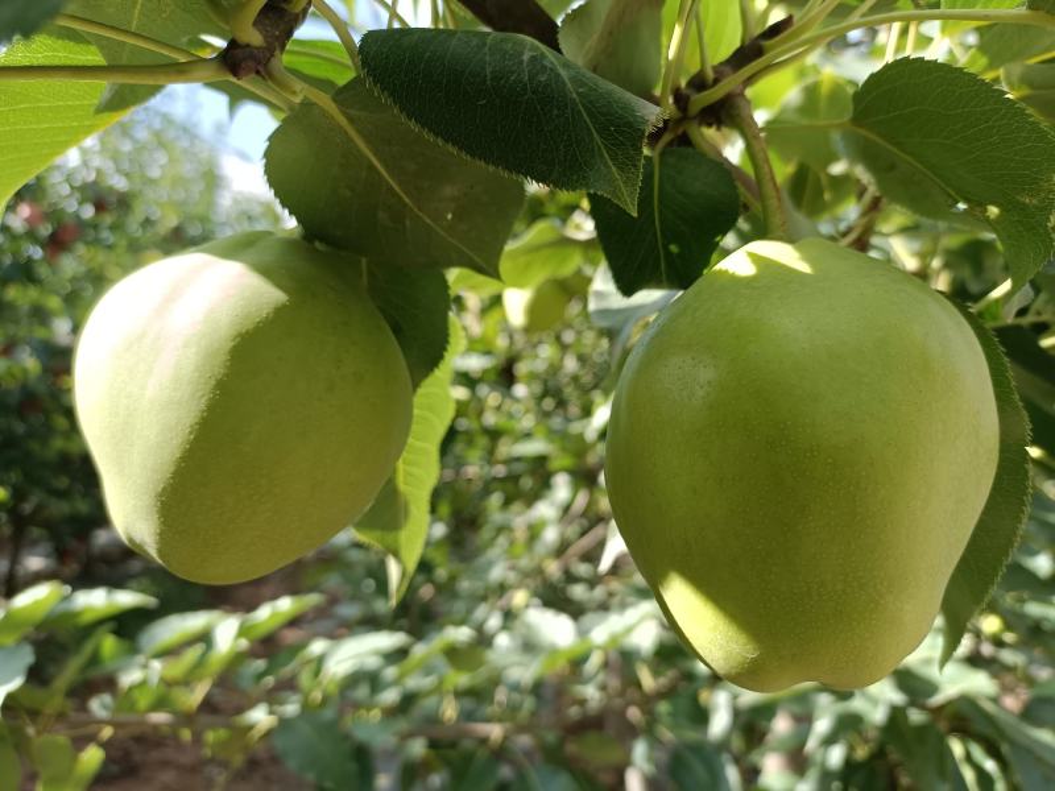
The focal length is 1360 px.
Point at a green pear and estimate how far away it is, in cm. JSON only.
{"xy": [803, 460], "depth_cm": 25.1}
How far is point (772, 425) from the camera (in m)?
0.25
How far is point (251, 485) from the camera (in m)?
0.29
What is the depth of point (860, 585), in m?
0.26
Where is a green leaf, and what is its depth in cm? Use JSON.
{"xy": [996, 508], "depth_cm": 30.5}
